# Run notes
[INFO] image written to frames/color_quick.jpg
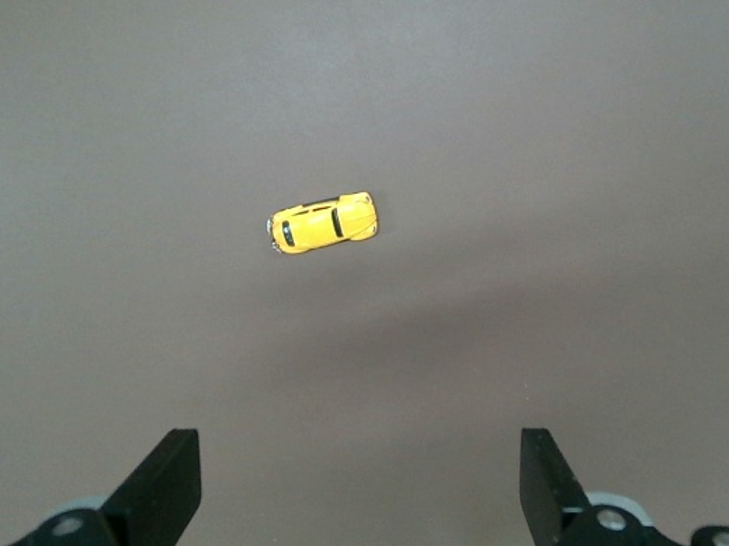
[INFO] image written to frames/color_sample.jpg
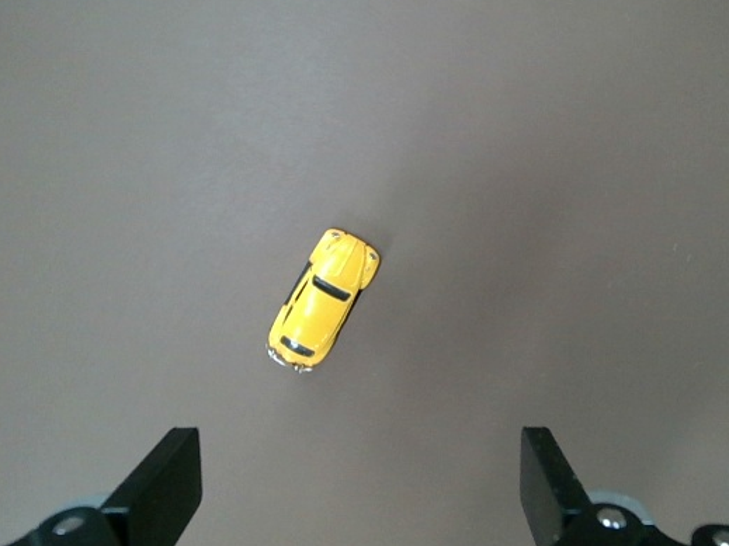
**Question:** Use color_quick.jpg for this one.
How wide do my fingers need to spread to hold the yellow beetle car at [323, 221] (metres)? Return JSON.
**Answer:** {"answer_m": 0.043}

